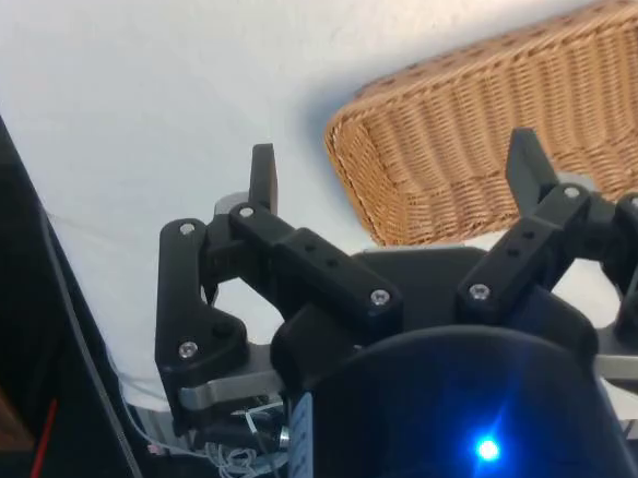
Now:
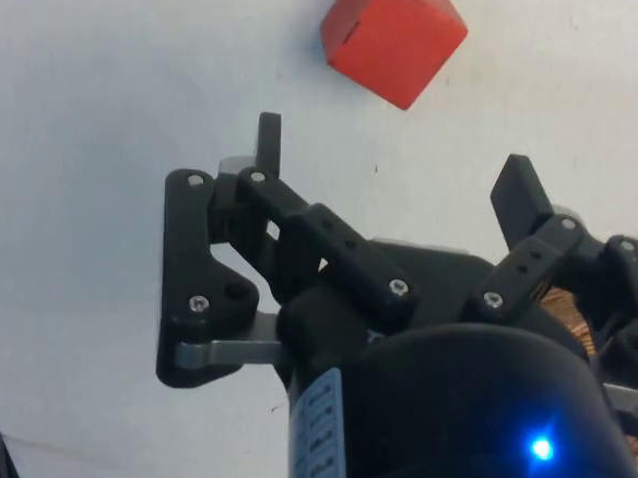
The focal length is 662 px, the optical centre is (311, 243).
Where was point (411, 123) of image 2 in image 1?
out of view
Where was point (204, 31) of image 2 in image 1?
out of view
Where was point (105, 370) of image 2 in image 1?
[120, 145]
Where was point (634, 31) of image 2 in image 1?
out of view
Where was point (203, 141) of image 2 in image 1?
out of view
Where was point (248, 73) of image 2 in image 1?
out of view
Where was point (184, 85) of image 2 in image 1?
out of view
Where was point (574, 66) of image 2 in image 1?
out of view
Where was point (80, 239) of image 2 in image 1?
[83, 13]
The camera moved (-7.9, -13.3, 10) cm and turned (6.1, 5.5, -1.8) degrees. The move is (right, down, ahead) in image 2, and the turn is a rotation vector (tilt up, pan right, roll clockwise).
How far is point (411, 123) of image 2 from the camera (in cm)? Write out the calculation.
In image 1: out of view, so can't triangulate
Estimated depth ≈ 39.6 cm
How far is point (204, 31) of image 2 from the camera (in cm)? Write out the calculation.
In image 1: out of view, so can't triangulate
Estimated depth ≈ 35.6 cm
